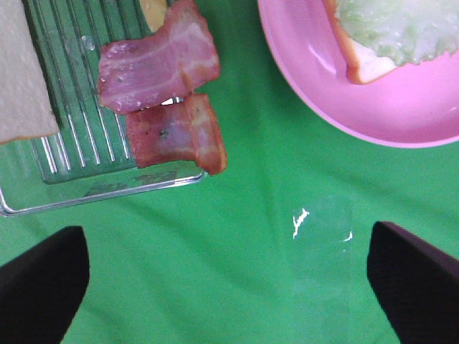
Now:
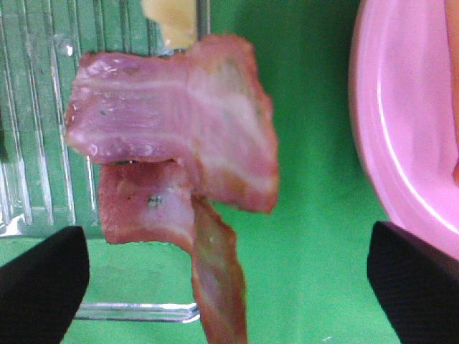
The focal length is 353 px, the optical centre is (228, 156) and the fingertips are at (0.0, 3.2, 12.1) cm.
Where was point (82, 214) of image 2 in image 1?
[118, 153]
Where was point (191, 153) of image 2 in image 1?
[178, 77]
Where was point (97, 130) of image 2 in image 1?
[118, 92]
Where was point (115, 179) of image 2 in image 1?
[135, 121]
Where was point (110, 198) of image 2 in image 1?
[135, 135]
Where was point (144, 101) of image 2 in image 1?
[145, 67]
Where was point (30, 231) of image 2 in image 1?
[84, 172]
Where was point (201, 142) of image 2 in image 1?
[181, 63]
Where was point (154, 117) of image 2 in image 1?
[153, 75]
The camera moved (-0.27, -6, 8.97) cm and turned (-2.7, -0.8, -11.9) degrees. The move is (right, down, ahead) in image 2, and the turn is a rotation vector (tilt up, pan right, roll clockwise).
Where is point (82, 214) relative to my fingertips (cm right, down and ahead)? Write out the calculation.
Match in image 1: (118, 153)
Lens distortion: small
With the camera's turn undone = (118, 153) rotated by (2.7, 0.8, 11.9) degrees = (128, 114)
Disparity in y = 114 − 214 = -100 px
Pixels from centre = 114 − 156 = -42 px
Depth = (focal length × move down − pixels from centre × move ahead) ÷ disparity = (353 × (-6) − (-42) × 8.97) ÷ (-100) = (-2118 − (-376.74)) ÷ (-100) = -1741.26 ÷ (-100) = 17.4 cm
Right of the camera = (x − centre x) × depth ÷ focal length = (82 − 228) × 17.4 ÷ 353 = -7.2 cm
Down from the camera = (y − centre y) × depth ÷ focal length = (214 − 156) × 17.4 ÷ 353 = 2.9 cm
Offset = (right, down, depth) − fingertips = (-7.2, 2.9, 17.4) − (0.0, 3.2, 12.1) = (-7.2, -0.3, 5.3) cm
Between the fingers? no
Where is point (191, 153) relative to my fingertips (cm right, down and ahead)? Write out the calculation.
Match in image 1: (178, 77)
Lens distortion: small
With the camera's turn undone = (178, 77) rotated by (2.7, 0.8, 11.9) degrees = (202, 51)
Disparity in y = 51 − 153 = -102 px
Pixels from centre = 51 − 156 = -105 px
Depth = (focal length × move down − pixels from centre × move ahead) ÷ disparity = (353 × (-6) − (-105) × 8.97) ÷ (-102) = (-2118 − (-941.85)) ÷ (-102) = -1176.15 ÷ (-102) = 11.5 cm
Right of the camera = (x − centre x) × depth ÷ focal length = (191 − 228) × 11.5 ÷ 353 = -1.2 cm
Down from the camera = (y − centre y) × depth ÷ focal length = (153 − 156) × 11.5 ÷ 353 = -0.1 cm
Offset = (right, down, depth) − fingertips = (-1.2, -0.1, 11.5) − (0.0, 3.2, 12.1) = (-1.2, -3.3, -0.6) cm
Between the fingers? no
